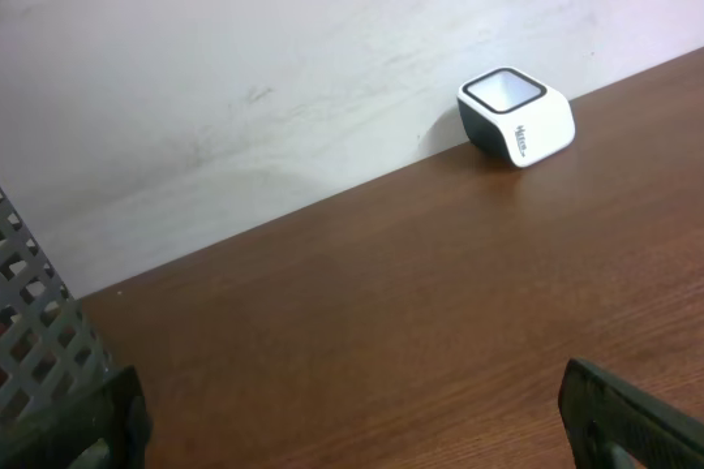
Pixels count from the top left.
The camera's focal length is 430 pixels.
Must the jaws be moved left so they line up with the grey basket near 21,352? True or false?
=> true
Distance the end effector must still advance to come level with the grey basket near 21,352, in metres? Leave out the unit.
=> 0.161
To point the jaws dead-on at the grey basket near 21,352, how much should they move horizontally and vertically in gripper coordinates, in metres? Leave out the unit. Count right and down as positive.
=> [-0.237, 0.135]
